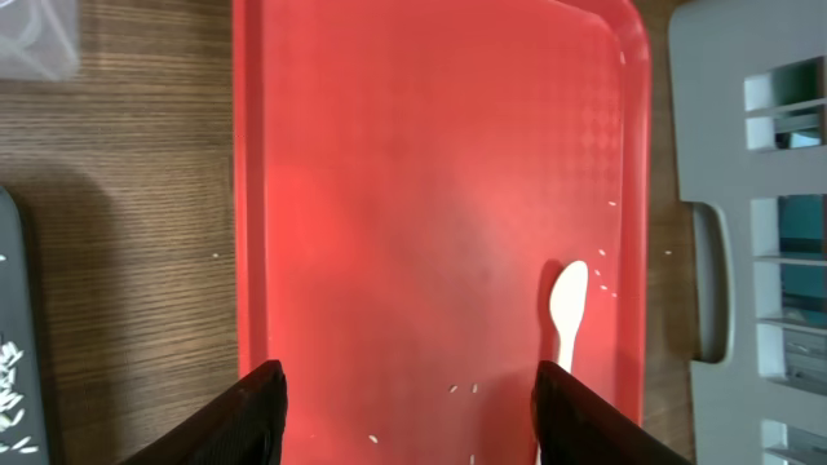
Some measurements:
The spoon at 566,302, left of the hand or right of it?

Easy: right.

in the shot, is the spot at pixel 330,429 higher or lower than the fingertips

The spot at pixel 330,429 is lower in the shot.

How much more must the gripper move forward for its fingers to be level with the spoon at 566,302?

Roughly 0.174 meters.

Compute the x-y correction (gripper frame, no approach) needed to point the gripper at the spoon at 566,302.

Move 0.108 meters right and 0.102 meters down.

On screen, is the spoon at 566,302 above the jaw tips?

Yes.

